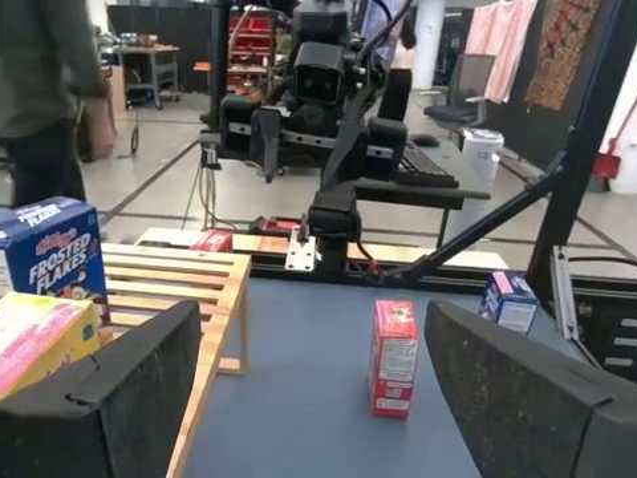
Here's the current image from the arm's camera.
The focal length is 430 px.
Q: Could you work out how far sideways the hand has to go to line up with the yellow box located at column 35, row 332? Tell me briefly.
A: Estimate: 10.6 centimetres to the left.
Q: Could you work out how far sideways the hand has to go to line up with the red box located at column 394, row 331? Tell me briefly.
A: Estimate: 11.5 centimetres to the right.
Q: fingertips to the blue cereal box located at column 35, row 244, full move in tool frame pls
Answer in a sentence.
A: Go 15.8 centimetres to the left, 3.5 centimetres down and 14.8 centimetres forward.
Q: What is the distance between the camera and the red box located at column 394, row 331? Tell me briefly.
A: About 45.3 centimetres from the camera.
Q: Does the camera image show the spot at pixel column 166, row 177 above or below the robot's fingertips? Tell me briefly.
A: In the camera image, the spot at pixel column 166, row 177 is above the robot's fingertips.
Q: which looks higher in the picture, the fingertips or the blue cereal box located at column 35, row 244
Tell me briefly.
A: In the picture, the blue cereal box located at column 35, row 244 appears higher than the fingertips.
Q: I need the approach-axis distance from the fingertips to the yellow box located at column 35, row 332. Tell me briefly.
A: About 5.0 centimetres.
